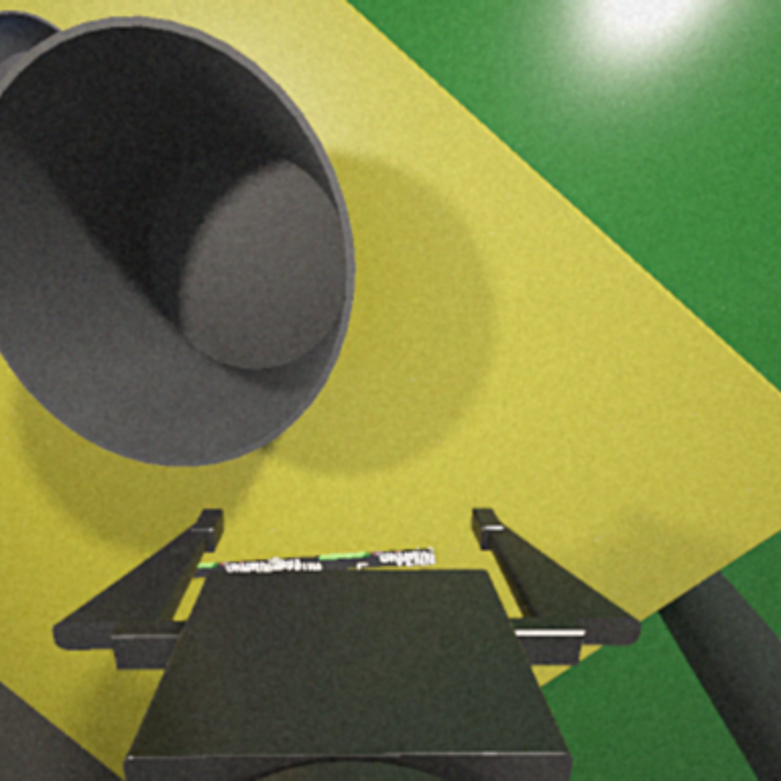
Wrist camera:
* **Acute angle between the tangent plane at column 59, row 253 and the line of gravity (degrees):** 11 deg
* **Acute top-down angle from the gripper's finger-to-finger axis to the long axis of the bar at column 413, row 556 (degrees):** 12 deg
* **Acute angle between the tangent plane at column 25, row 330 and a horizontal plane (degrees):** 80 deg
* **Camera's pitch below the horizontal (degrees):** 73 deg
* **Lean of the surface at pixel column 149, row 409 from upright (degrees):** 11 deg
